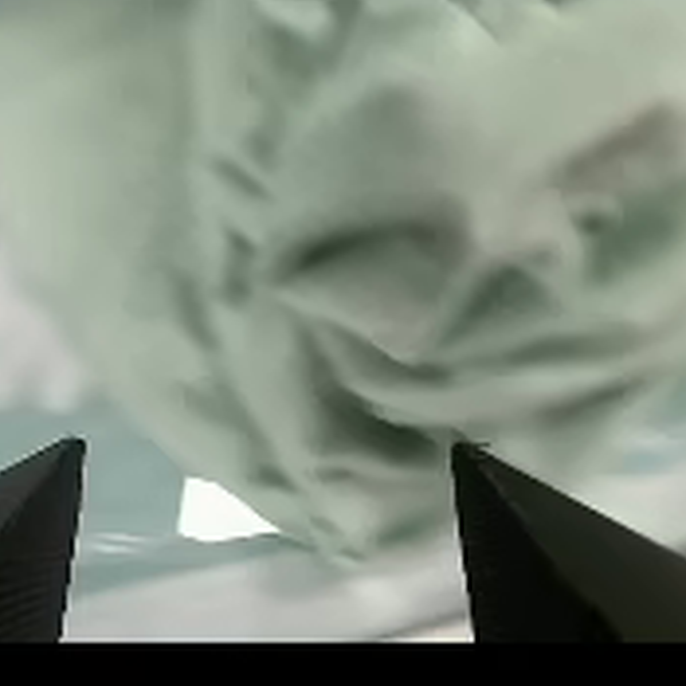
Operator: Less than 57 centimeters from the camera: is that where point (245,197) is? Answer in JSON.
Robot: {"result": true}
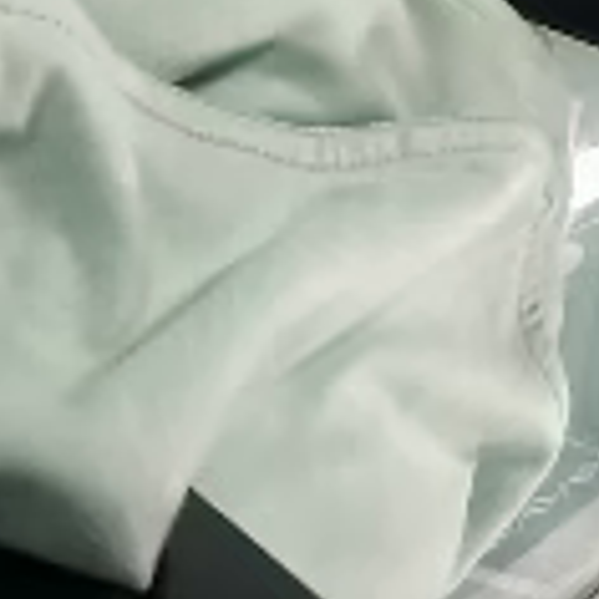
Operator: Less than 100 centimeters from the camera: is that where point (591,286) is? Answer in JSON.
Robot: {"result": true}
